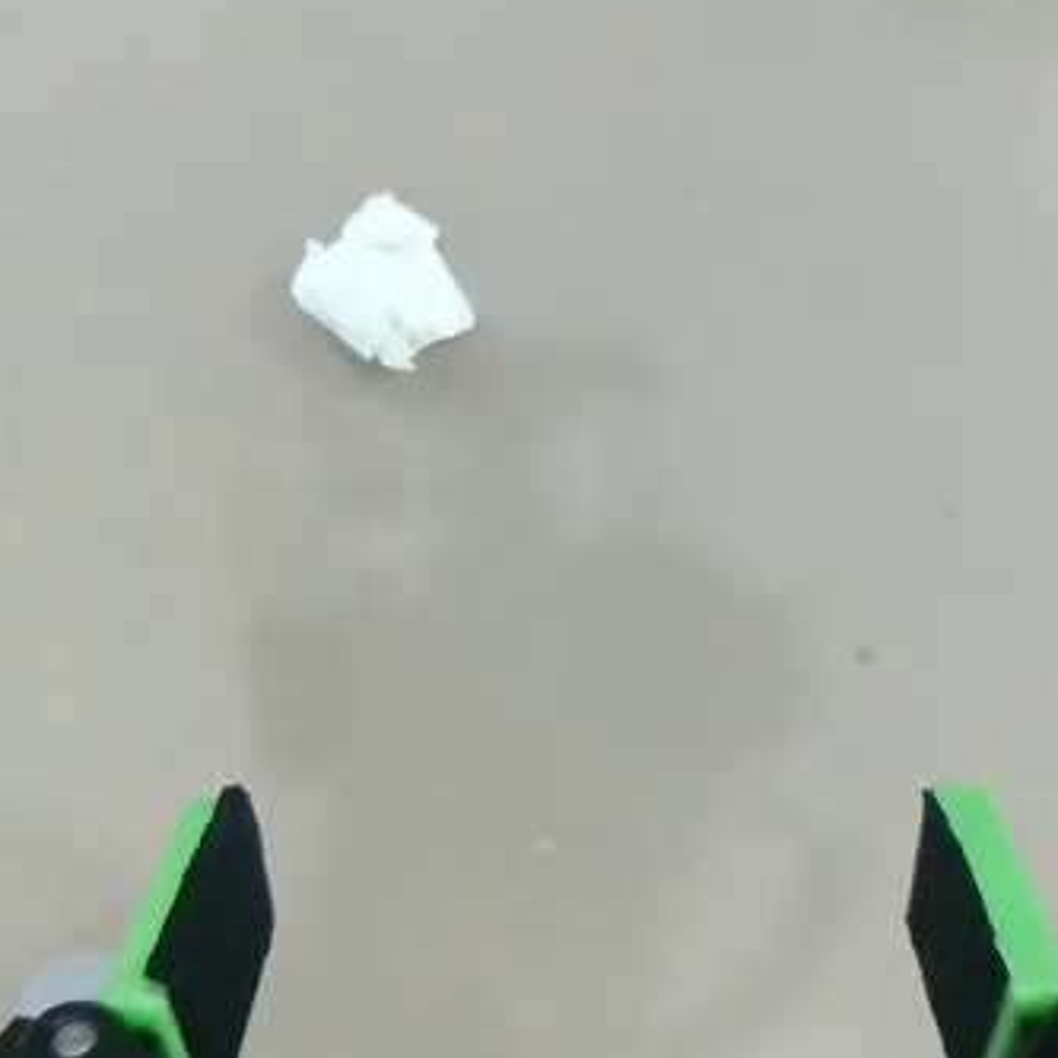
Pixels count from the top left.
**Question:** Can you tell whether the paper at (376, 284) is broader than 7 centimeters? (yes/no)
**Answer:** no

